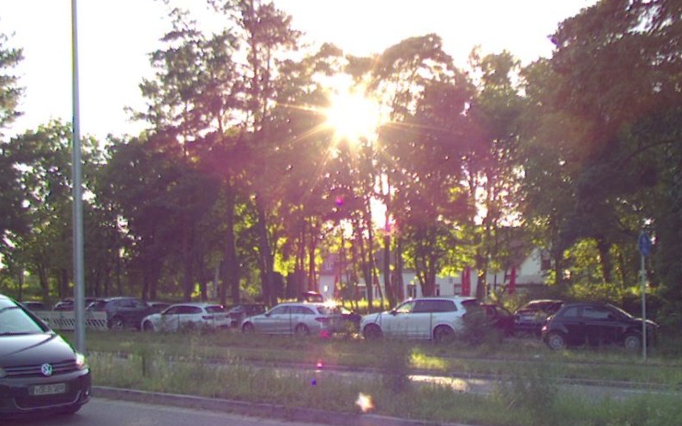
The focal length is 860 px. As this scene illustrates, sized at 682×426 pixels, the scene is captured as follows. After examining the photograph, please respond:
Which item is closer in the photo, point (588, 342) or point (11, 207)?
point (588, 342)

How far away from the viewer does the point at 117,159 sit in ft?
185

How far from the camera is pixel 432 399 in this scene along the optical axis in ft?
32.8

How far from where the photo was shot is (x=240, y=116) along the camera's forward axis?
60423 mm

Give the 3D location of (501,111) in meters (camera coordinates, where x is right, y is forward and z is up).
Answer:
(8.74, 47.61, 5.35)

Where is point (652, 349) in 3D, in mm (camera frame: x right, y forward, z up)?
(9011, 24839, -3866)

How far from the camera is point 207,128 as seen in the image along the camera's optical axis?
49.6m

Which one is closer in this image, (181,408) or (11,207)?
(181,408)

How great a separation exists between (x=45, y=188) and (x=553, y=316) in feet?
165

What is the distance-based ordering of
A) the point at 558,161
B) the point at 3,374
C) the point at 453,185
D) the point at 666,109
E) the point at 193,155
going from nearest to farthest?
the point at 3,374 → the point at 666,109 → the point at 558,161 → the point at 453,185 → the point at 193,155

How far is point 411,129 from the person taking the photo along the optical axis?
4850cm

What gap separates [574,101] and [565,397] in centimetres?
1381

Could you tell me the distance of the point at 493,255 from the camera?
54435 mm

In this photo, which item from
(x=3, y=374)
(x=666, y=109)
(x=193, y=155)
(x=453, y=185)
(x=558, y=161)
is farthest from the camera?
(x=193, y=155)

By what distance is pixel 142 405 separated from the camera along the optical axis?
448 inches

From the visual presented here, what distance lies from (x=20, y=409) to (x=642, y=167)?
77.7 ft

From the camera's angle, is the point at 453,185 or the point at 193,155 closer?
the point at 453,185

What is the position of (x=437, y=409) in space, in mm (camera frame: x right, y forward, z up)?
(1034, 9058, -2047)

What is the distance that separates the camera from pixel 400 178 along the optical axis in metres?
45.5

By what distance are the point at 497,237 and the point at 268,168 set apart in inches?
525

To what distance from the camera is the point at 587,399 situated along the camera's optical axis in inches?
359

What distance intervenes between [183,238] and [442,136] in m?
21.3

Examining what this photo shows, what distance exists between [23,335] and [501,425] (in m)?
5.80
